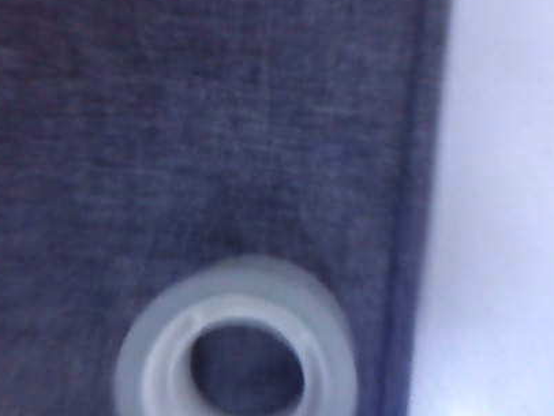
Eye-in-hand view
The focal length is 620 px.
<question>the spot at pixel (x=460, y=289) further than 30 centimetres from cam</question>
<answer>no</answer>
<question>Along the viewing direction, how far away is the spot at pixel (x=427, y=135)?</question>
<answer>14.1 centimetres</answer>
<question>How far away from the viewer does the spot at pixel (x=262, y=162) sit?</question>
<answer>13.5 centimetres</answer>
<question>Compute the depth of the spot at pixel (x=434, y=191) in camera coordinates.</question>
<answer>14.5 centimetres</answer>
